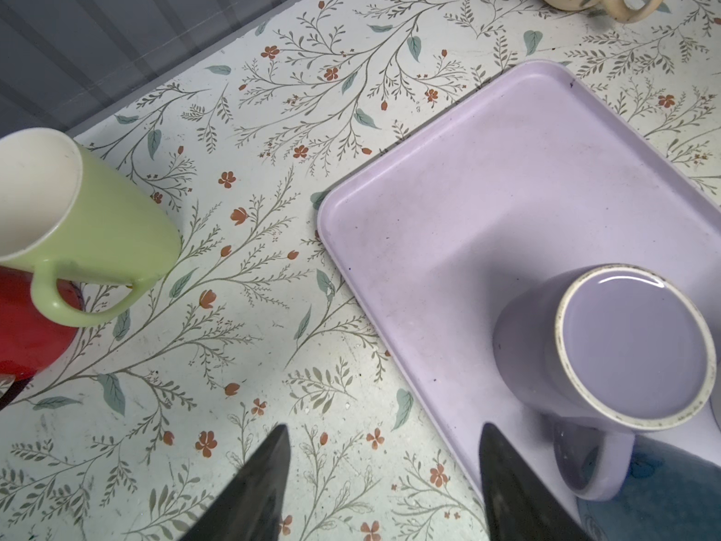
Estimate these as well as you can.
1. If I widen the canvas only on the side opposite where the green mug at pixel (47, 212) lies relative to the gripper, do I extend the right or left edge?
Right
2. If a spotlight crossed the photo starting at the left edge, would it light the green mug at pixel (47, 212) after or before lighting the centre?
Before
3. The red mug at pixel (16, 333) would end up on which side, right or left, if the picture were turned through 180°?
Right
